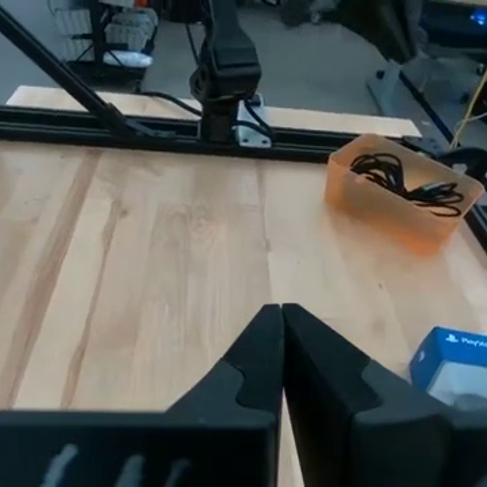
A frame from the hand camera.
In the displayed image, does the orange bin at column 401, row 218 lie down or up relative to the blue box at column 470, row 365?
up

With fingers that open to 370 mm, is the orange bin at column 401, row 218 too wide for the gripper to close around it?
no

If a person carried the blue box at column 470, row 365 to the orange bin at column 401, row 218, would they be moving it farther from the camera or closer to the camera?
farther

